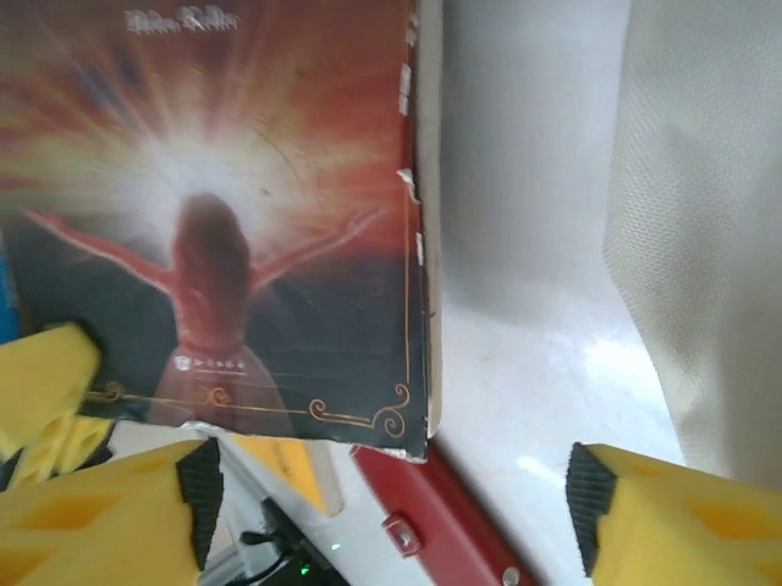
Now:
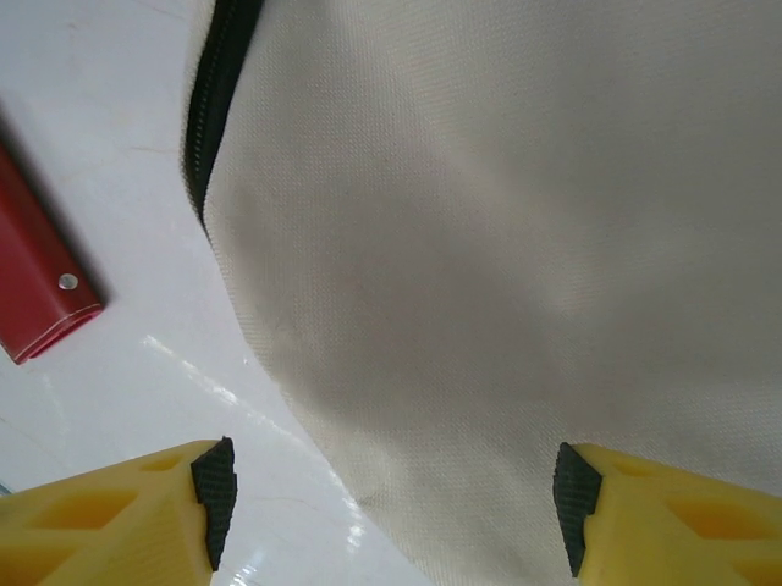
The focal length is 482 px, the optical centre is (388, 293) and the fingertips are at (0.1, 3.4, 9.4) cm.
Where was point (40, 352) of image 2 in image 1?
out of view
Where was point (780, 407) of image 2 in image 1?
out of view
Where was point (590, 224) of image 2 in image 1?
out of view
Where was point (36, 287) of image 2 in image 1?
[481, 578]
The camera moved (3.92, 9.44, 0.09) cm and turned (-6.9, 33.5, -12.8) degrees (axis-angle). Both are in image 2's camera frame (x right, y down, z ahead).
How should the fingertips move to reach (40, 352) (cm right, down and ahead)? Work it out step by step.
In image 1: out of view, so can't triangulate
Estimated depth ~ 22.5 cm
Right of the camera ~ -16.5 cm
Down from the camera ~ 2.8 cm
From the fingertips = (right, down, depth) - fingertips = (-16.5, 2.8, 22.5) - (0.1, 3.4, 9.4) = (-16.6, -0.6, 13.1) cm
If I closed now, would that point be between the fingertips? no
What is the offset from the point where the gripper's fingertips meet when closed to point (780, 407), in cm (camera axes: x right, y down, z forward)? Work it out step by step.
In image 1: out of view, so can't triangulate
Estimated depth ~ 10.9 cm
Right of the camera = (x - centre x) * depth / focal length = (780 - 388) * 10.9 / 482 = 8.9 cm
Down from the camera = (y - centre y) * depth / focal length = (407 - 293) * 10.9 / 482 = 2.6 cm
From the fingertips = (right, down, depth) - fingertips = (8.9, 2.6, 10.9) - (0.1, 3.4, 9.4) = (8.8, -0.8, 1.5) cm
If I closed now, would that point be between the fingertips? no
